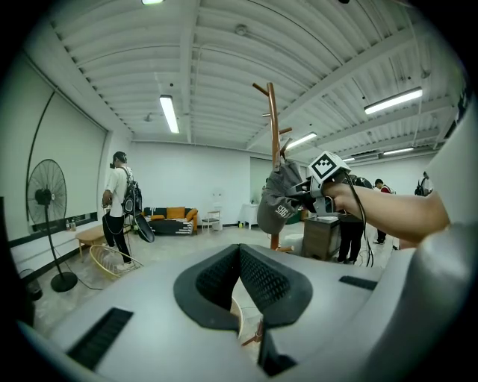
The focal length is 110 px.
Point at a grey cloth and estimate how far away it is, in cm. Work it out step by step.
Location: (276, 207)
Edges: (262, 193), (300, 202)
Size in pixels = √((300 - 262)² + (202 - 193)²) = 39 px
True size ≈ 13.1 cm
Distance from the camera = focal length × true size / size in pixels = 110 × 13.1 / 39 = 36.9 cm
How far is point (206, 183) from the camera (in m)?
3.956
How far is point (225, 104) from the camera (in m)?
2.151
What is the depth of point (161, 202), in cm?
344.9
